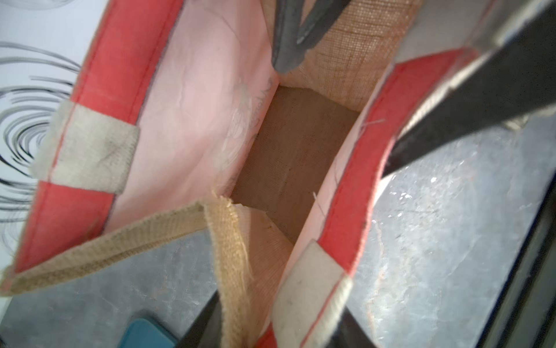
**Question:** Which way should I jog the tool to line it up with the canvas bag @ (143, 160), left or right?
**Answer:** Left

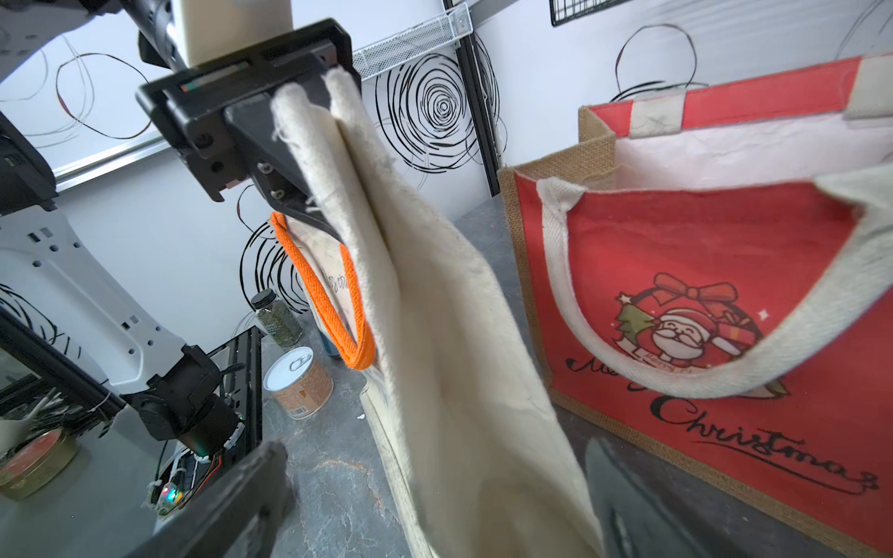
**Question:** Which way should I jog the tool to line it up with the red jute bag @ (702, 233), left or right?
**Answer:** Right

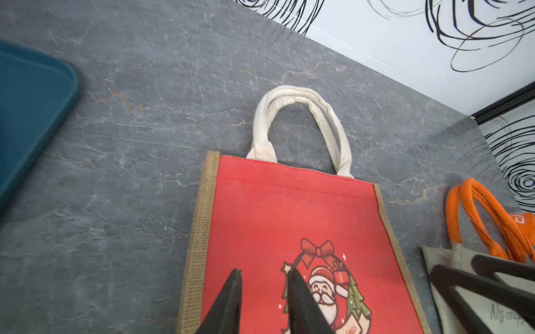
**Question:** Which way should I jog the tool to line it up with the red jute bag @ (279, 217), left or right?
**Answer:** Right

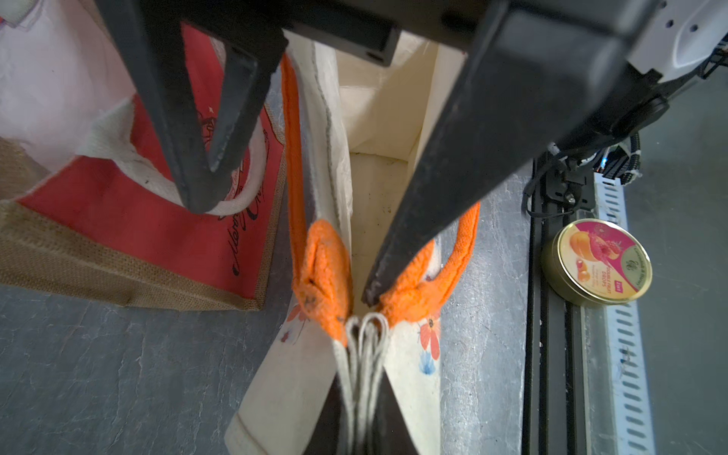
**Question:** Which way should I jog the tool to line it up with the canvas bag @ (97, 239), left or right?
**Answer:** Left

